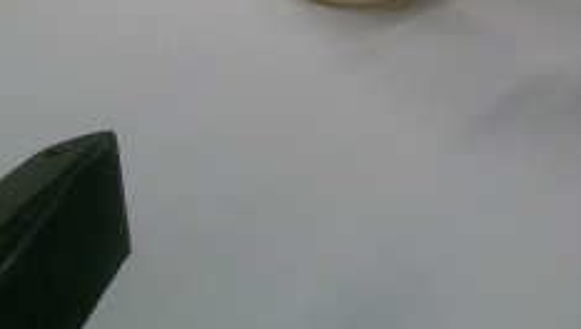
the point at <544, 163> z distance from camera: 10 in
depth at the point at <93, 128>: 10 in
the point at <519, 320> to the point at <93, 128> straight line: 8 in
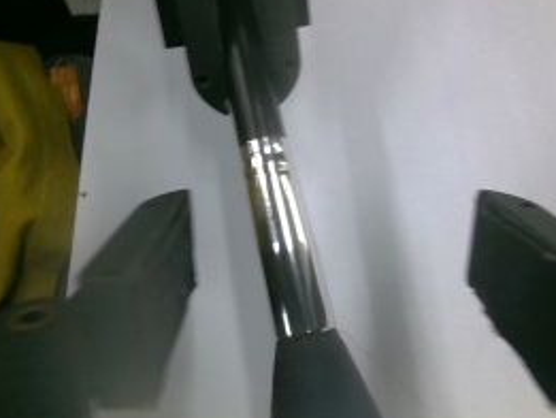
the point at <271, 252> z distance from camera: 3 in
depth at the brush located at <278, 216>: 3 in
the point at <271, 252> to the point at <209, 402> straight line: 3 in
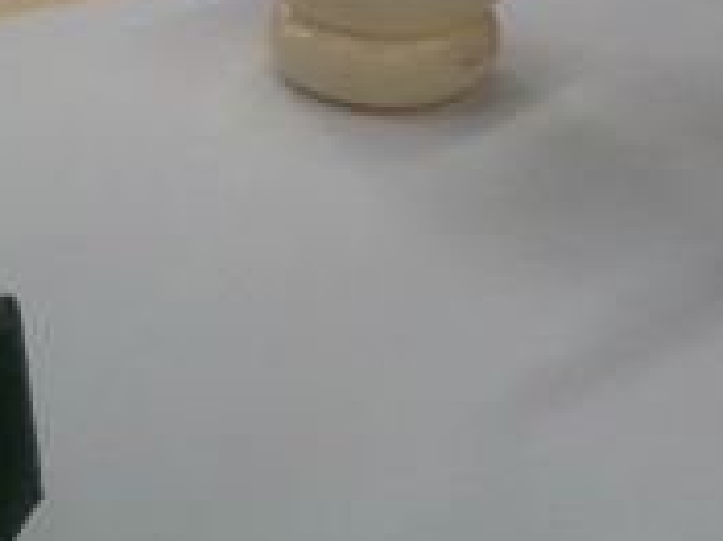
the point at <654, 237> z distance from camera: 12 in
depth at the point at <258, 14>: 18 in
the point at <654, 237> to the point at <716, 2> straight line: 11 in
